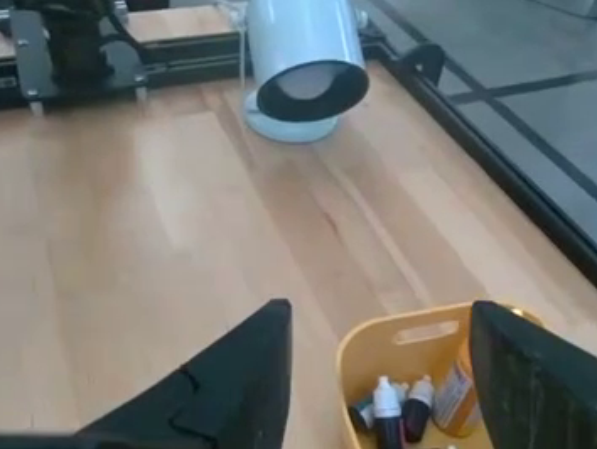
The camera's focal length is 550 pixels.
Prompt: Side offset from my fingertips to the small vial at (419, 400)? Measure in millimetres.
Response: Right: 55 millimetres

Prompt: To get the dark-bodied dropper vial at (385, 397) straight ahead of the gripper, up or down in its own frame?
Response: Down

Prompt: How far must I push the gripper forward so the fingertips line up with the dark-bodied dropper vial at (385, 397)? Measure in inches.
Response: Approximately 7.7 inches

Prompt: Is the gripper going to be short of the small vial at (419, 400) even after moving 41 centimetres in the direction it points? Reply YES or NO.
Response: NO

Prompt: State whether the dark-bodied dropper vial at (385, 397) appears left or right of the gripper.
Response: Right

